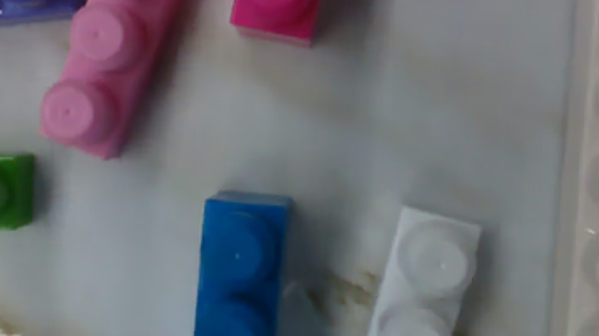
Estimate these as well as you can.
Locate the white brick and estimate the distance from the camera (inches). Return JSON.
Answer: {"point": [425, 288], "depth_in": 11.3}
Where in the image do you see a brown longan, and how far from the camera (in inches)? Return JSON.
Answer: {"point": null, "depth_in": null}
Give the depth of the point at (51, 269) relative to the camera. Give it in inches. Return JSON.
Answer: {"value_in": 12.8}
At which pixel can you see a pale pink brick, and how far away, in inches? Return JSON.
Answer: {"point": [127, 4], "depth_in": 11.5}
